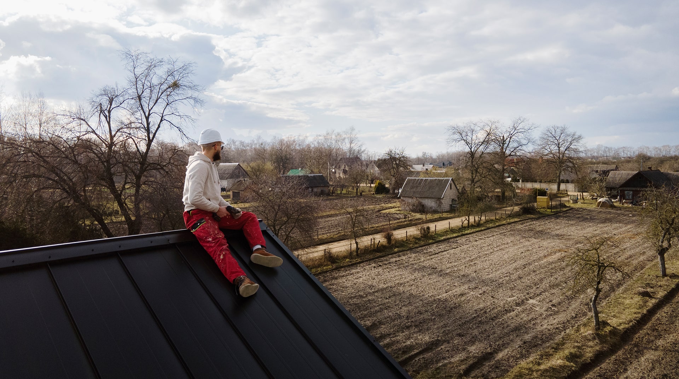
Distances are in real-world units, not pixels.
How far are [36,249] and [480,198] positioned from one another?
34691 mm

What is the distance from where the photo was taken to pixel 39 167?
1170cm

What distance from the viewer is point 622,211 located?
34.6 m

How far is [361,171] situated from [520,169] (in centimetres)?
2117

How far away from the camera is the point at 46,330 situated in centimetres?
224

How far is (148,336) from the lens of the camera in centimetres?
247

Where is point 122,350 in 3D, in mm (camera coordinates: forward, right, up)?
(2307, -1355, -1006)

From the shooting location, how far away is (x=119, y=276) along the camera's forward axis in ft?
9.21

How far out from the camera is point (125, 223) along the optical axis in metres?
14.0

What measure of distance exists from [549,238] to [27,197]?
26612mm

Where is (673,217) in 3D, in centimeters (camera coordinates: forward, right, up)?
(1477, 1335, -114)

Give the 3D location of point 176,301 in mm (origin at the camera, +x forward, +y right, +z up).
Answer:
(2830, -1248, -858)

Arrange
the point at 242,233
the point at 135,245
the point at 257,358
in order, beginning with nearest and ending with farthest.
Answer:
1. the point at 257,358
2. the point at 135,245
3. the point at 242,233

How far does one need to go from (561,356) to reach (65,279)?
11.0 m

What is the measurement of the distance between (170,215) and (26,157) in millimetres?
4580

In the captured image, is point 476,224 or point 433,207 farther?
point 433,207

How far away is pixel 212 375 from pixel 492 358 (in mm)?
9134

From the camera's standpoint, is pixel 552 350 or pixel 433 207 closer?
pixel 552 350

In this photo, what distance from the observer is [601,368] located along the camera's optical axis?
9234 millimetres

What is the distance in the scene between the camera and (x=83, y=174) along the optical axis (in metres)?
12.1

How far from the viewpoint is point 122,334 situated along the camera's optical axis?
240 cm

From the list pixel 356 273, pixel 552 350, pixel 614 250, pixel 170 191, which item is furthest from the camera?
pixel 614 250

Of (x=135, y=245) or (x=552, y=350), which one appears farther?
(x=552, y=350)
